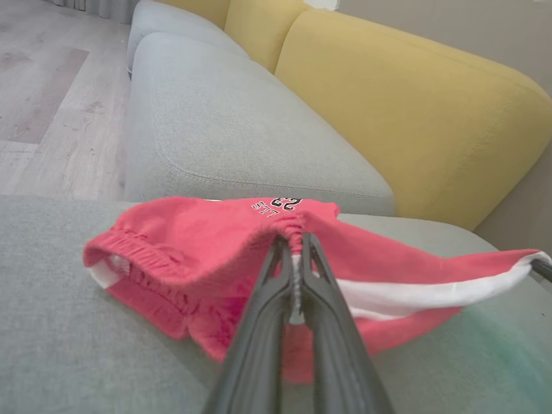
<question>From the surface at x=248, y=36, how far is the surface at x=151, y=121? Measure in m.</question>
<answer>The distance is about 1.549 m.</answer>
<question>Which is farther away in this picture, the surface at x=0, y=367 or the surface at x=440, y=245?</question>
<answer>I'd go with the surface at x=440, y=245.</answer>
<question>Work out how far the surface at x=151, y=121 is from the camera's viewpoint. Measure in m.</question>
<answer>I'd estimate 0.554 m.</answer>
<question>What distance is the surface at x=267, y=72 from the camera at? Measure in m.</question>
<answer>Roughly 1.193 m from the viewpoint.</answer>
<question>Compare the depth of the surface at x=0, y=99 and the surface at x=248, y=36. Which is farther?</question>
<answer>I think the surface at x=248, y=36.</answer>
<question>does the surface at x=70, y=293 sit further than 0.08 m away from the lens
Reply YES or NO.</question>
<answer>YES</answer>
